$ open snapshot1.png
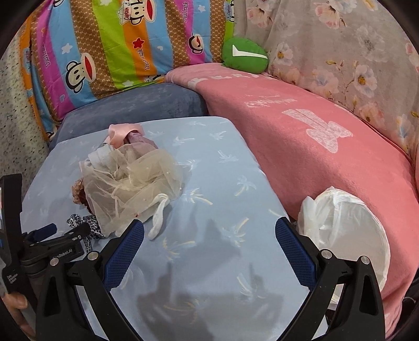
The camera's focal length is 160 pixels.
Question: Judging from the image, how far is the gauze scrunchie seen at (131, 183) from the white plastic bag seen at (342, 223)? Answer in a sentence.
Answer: The direct distance between the gauze scrunchie seen at (131, 183) and the white plastic bag seen at (342, 223) works out to 45.5 cm.

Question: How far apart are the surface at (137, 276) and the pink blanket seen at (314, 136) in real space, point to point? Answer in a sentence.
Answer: The surface at (137, 276) and the pink blanket seen at (314, 136) are 48.0 cm apart.

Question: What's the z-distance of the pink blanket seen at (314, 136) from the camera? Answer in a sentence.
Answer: The estimated depth of the pink blanket seen at (314, 136) from the camera is 35.8 cm.

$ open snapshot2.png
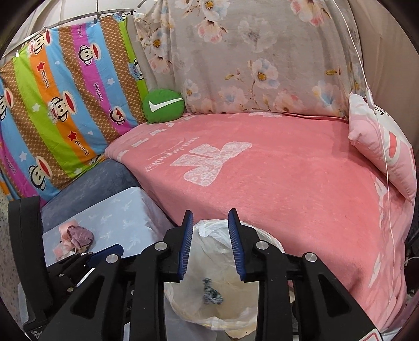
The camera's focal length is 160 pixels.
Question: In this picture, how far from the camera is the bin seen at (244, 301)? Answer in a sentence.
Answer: Measured from the camera, the bin seen at (244, 301) is 33.8 cm away.

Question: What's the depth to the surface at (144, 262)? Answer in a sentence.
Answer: The distance between the lens and the surface at (144, 262) is 6.6 cm.

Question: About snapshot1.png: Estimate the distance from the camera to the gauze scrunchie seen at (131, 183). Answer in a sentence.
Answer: The gauze scrunchie seen at (131, 183) is at a depth of 20.2 cm.

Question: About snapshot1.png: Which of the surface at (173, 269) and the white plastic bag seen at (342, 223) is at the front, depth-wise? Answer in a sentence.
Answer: For the surface at (173, 269) versus the white plastic bag seen at (342, 223), closer to the camera is the surface at (173, 269).

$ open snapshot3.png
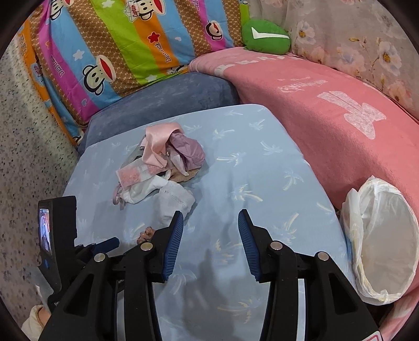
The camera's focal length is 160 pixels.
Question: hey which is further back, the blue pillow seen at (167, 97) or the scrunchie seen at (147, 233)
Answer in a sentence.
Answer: Given the blue pillow seen at (167, 97) and the scrunchie seen at (147, 233), the farther one from the lens is the blue pillow.

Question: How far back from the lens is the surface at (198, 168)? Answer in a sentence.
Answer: The distance from the camera to the surface at (198, 168) is 28.3 cm.

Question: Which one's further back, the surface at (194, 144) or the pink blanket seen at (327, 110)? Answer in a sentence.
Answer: Of the two, the surface at (194, 144) and the pink blanket seen at (327, 110), the farther is the pink blanket seen at (327, 110).

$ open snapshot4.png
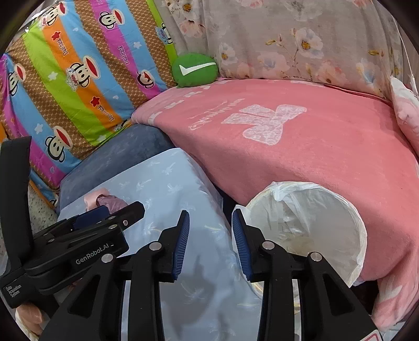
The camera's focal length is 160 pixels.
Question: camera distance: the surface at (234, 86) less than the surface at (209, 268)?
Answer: No

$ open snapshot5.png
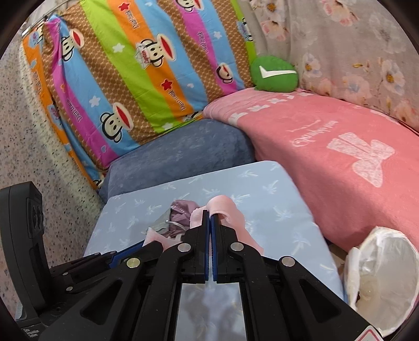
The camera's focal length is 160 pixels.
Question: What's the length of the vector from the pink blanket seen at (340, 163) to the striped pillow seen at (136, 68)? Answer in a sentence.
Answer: The distance separating the pink blanket seen at (340, 163) and the striped pillow seen at (136, 68) is roughly 97.1 cm.

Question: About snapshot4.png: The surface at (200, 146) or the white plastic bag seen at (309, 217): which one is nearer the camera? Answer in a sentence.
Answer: Of the white plastic bag seen at (309, 217) and the surface at (200, 146), the one nearer the lens is the white plastic bag seen at (309, 217).

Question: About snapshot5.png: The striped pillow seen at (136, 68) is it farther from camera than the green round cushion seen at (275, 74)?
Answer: No

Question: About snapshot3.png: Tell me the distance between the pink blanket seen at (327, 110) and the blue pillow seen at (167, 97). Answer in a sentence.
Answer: Going straight from the pink blanket seen at (327, 110) to the blue pillow seen at (167, 97) covers 61.1 cm.

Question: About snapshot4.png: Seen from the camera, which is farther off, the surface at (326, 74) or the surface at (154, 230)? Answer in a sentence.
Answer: From the camera's viewpoint, the farther of the surface at (326, 74) and the surface at (154, 230) is the surface at (326, 74).

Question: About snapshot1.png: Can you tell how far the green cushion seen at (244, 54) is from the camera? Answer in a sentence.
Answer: Along the camera's viewing axis, the green cushion seen at (244, 54) is 90.6 cm out.

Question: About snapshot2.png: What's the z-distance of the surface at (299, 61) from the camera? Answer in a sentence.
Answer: In camera coordinates, the surface at (299, 61) has a depth of 52.9 cm.

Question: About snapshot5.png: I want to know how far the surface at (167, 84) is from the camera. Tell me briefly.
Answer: The scene depth at the surface at (167, 84) is 79.8 cm.

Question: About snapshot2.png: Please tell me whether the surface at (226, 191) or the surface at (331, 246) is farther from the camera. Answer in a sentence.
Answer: As for the surface at (226, 191) and the surface at (331, 246), the farther away is the surface at (226, 191).

